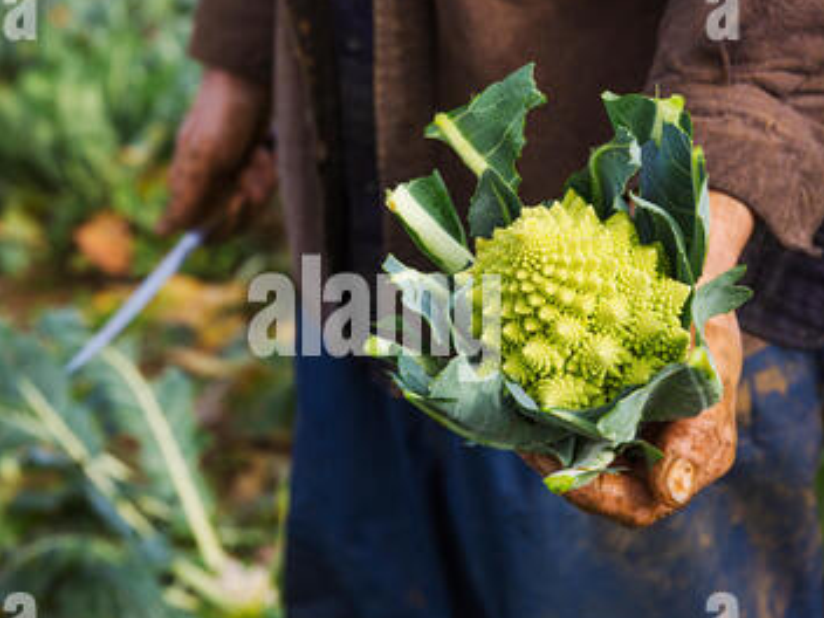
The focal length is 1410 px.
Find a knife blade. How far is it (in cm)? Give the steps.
Pixel: (136, 298)
Endpoints: (69, 373), (200, 232)
Span in pixels = sqrt((200 - 69)^2 + (373 - 232)^2) = 192 px
Real span ≈ 15.0 cm
Depth = focal length * real span / span in pixels = 1410 * 15.0 / 192 = 110.2 cm
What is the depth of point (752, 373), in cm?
90.6
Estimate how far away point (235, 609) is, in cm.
134.2
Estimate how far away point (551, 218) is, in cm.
69.2
